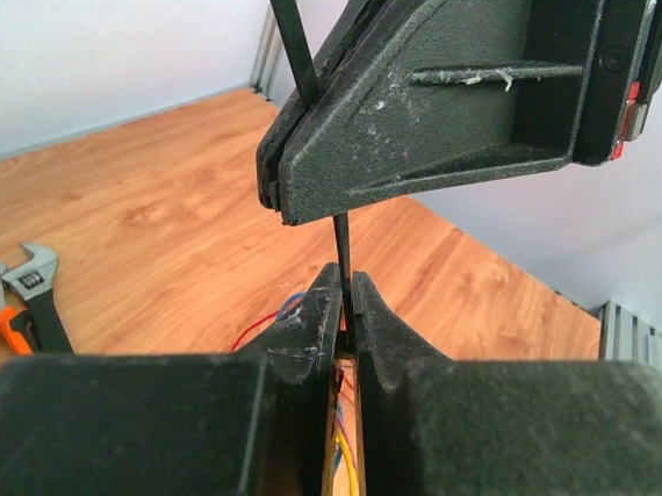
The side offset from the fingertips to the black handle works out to 24.8 centimeters to the left.
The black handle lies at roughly 37.3 centimeters from the camera.
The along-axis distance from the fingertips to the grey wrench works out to 12.8 centimeters.
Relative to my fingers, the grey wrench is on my left.
